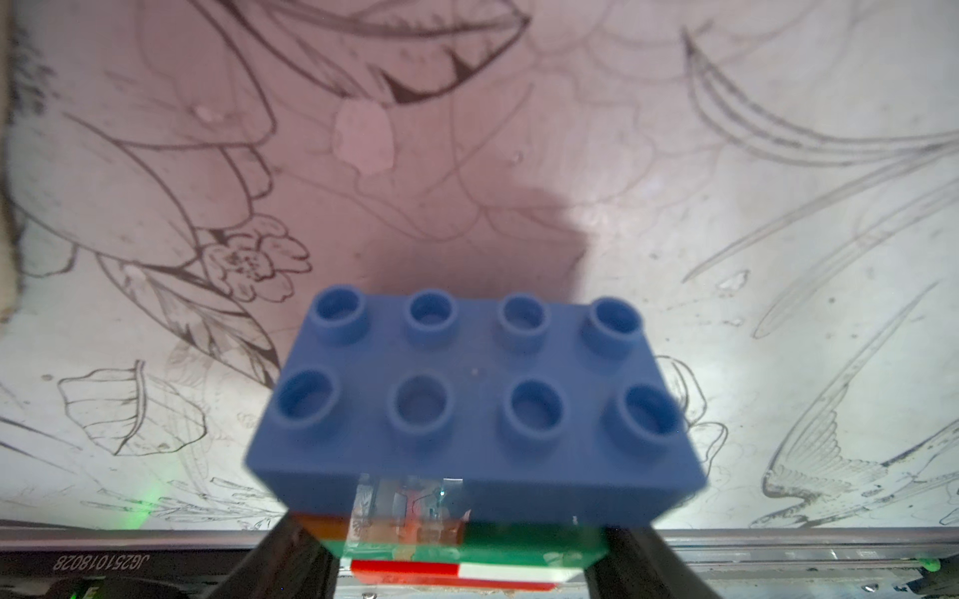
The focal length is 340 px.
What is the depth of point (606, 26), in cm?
5.3
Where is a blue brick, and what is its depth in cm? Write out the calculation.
Location: (514, 396)
Edges: (272, 397), (682, 414)
Size in pixels = √((682 - 272)² + (414 - 397)²) = 410 px
True size ≈ 6.5 cm
Depth = focal length × true size / size in pixels = 340 × 6.5 / 410 = 5.4 cm
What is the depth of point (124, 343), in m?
0.094
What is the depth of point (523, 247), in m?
0.077
